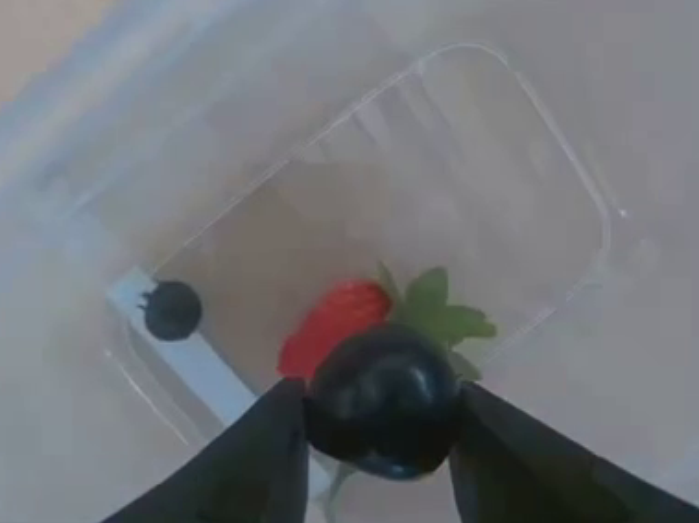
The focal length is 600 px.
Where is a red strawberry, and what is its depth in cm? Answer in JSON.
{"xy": [353, 306], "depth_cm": 15.5}
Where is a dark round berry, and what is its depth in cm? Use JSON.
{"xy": [172, 308], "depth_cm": 15.9}
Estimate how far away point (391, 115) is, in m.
0.16
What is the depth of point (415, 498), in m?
0.18
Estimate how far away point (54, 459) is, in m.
0.17
